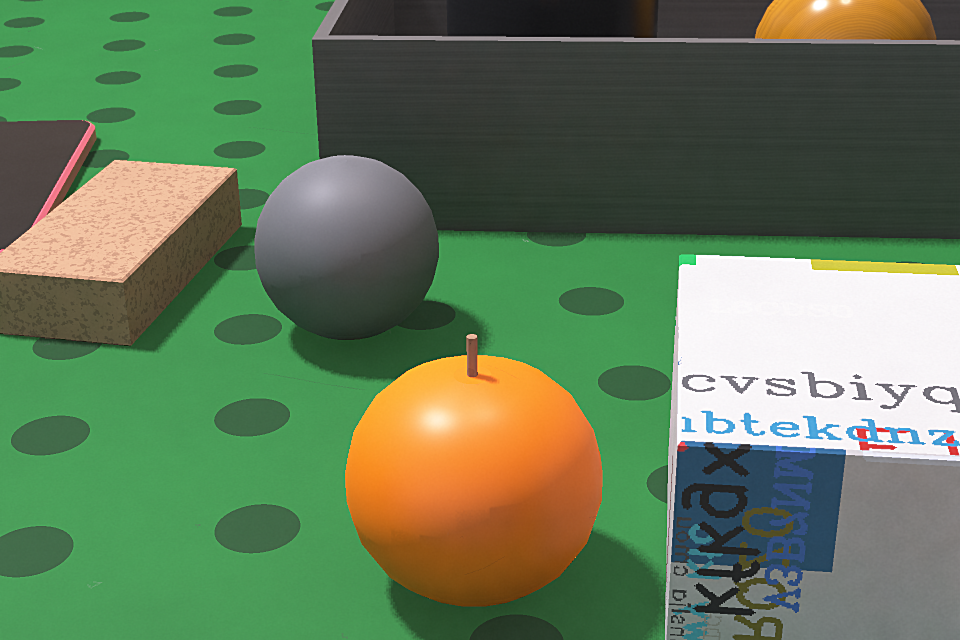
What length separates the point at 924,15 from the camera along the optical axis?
0.608 m

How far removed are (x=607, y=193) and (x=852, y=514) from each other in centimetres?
26.6

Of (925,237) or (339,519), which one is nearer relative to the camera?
(339,519)

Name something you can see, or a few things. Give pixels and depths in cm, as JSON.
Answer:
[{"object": "box", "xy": [117, 251], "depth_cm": 49.6}]

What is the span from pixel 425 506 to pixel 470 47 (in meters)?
0.249

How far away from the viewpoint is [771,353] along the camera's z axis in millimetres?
342

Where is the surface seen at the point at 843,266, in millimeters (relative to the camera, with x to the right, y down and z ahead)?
(94, -14, 385)

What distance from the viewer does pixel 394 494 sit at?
1.100ft

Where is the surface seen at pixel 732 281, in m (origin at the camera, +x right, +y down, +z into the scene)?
(0.064, -0.010, 0.377)

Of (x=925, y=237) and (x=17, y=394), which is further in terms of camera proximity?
(x=925, y=237)

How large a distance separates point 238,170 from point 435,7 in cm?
15.6

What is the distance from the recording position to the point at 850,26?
0.594 metres

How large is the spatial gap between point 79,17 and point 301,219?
459 mm

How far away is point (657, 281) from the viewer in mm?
528

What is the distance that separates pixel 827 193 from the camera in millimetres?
553

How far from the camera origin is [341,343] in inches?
19.20

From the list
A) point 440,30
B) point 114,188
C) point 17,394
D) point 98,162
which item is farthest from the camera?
point 440,30

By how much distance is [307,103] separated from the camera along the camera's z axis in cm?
71.0
